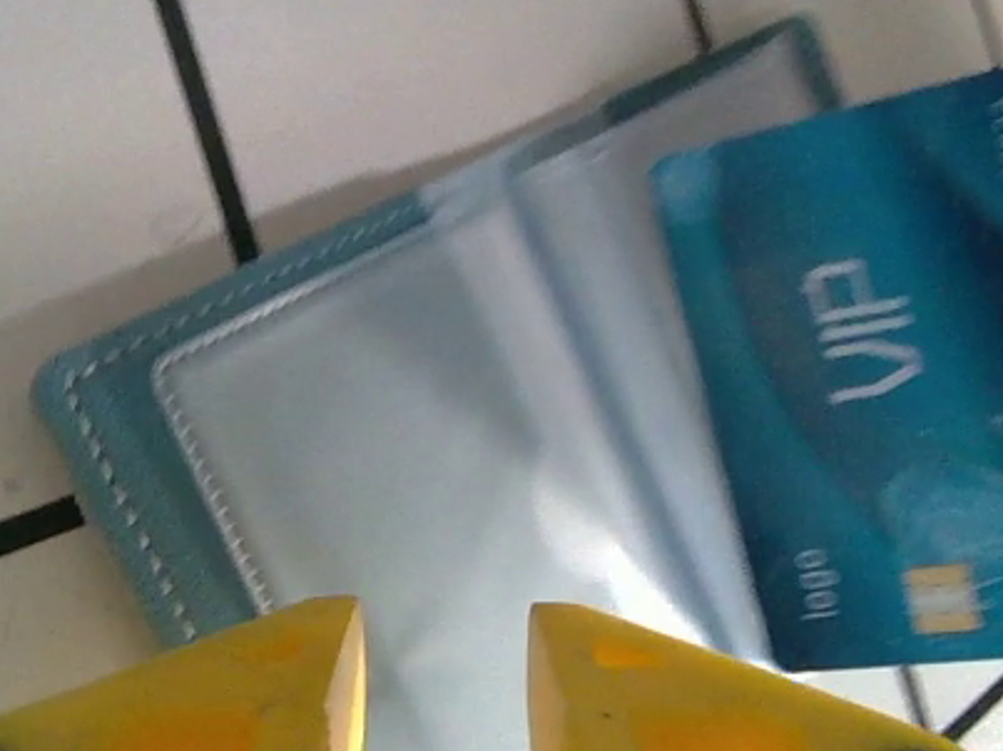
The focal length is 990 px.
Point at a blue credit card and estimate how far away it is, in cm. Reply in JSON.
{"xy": [877, 259], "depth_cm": 13.7}
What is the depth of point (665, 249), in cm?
15.5
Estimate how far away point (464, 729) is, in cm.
12.7
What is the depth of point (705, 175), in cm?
14.4
